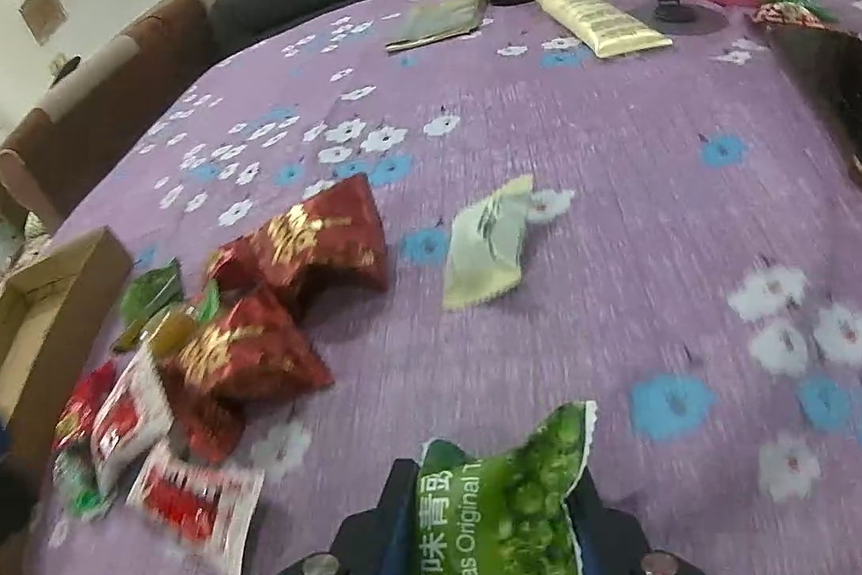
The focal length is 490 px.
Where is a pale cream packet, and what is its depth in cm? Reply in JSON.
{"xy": [487, 247], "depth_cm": 16.6}
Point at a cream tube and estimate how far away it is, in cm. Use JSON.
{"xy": [601, 17], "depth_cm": 26.5}
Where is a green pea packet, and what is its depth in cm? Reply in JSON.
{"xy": [506, 523], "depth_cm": 9.4}
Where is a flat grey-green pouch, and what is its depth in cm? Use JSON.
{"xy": [439, 21], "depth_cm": 36.3}
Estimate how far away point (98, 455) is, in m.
0.158
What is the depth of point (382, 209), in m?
0.219
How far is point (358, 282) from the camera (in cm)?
19.4
